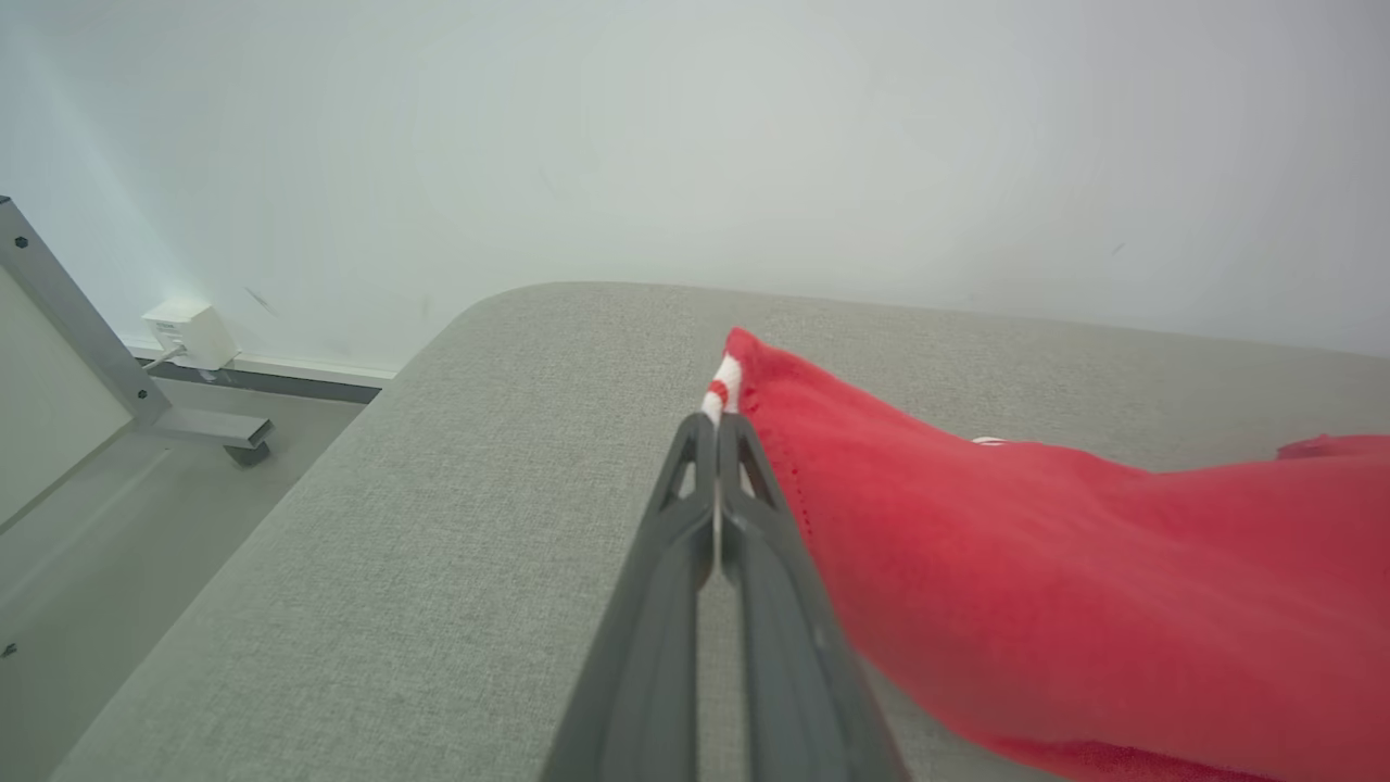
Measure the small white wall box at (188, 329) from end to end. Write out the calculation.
Physical size ≈ 11.0 cm
Edge pixels: (170, 300), (212, 369)
Size in pixels = √((212 - 170)² + (369 - 300)²) = 81 px
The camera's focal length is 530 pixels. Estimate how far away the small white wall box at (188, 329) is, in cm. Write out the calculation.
Depth = focal length × physical size / size in pixels = 530 × 11.0 / 81 = 72.0 cm
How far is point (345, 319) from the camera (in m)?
0.712
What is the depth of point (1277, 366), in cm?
33.8
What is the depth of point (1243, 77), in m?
0.400
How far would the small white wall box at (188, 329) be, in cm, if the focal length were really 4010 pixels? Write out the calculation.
Depth = focal length × physical size / size in pixels = 4010 × 11.0 / 81 = 544.6 cm
